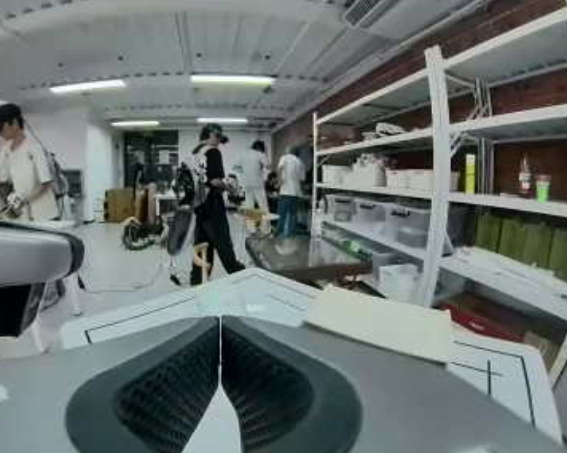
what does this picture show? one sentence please a gripper over a white surface in a workshop-like room, with several people standing around and tall white shelves on the right.
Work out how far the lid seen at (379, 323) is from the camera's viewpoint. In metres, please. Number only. 0.42
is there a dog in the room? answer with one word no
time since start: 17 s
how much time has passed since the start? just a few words 17 seconds
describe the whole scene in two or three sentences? it's a bright indoor workspace with strip lights on a white ceiling and a brick wall behind white shelving on the right. the shelves hold plastic bins, bottles and other odds and ends, and a few people are standing around the room. in front there's a dark gripper over a white surface with black lines and a pale yellow sheet on it.
